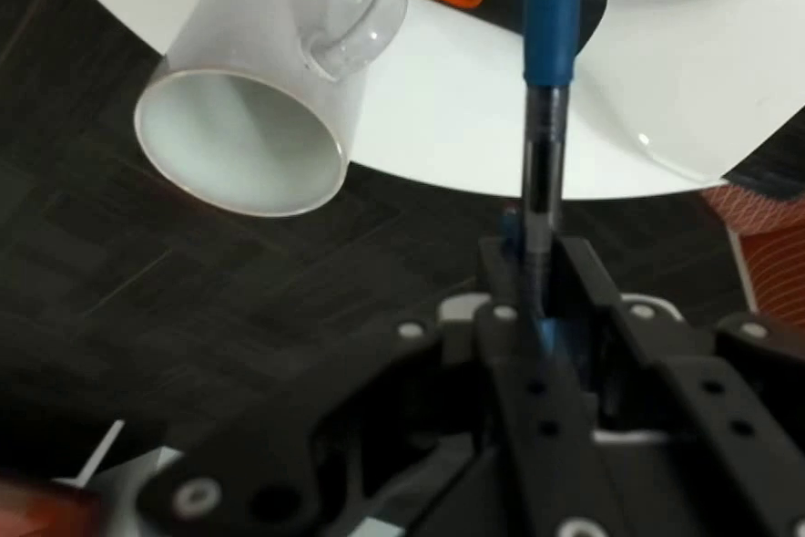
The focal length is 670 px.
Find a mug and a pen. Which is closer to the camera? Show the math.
Mug: pixel (269, 9), depth: about 28.0 cm
Pen: pixel (551, 0), depth: about 13.8 cm
Compare the depths: 13.8 < 28.0
Answer: pen
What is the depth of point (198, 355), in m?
2.554
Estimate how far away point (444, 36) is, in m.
0.376
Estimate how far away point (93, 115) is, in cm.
152.2
